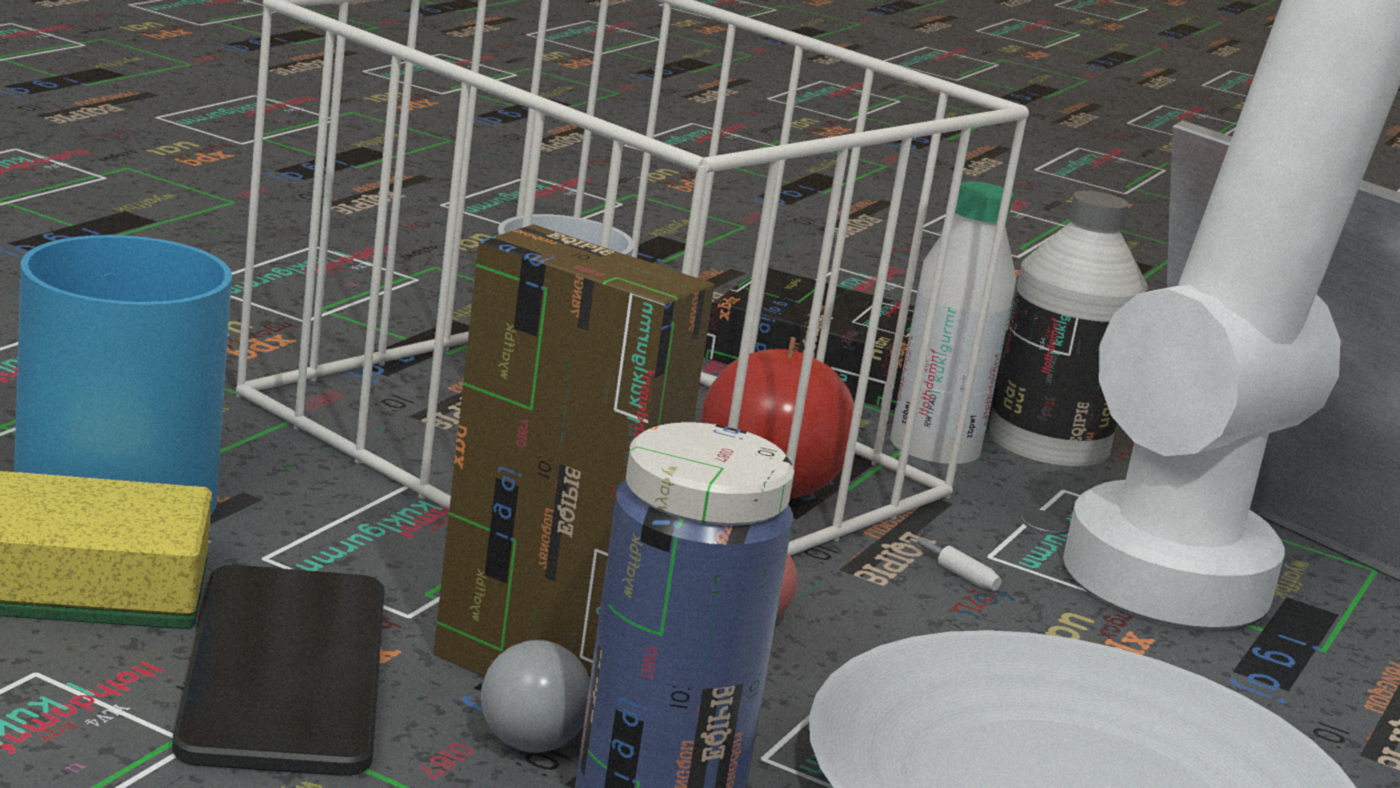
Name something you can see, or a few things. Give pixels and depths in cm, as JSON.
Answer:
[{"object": "box", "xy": [555, 432], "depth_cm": 84.9}, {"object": "mug", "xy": [122, 361], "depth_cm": 93.5}]

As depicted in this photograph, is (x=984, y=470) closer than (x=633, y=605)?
No

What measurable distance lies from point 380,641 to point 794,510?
0.271 m

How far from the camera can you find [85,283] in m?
1.003

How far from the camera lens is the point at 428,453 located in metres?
1.043

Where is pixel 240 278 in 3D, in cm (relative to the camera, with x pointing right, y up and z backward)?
(-27.2, 6.8, -130.0)

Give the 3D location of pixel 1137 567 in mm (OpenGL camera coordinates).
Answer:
(205, -81, -1030)

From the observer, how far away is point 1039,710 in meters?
0.929

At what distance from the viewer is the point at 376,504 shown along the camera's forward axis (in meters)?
1.038

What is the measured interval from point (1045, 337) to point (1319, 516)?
17.1 centimetres

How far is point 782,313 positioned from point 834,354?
0.041 meters

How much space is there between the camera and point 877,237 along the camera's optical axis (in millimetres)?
1567

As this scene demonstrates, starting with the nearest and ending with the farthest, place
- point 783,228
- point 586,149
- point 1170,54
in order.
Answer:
point 586,149, point 783,228, point 1170,54

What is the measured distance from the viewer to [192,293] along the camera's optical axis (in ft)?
3.305

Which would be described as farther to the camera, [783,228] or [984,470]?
[783,228]

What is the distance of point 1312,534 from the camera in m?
1.156

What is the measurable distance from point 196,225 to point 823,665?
1.992ft

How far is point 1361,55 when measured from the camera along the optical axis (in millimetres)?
939
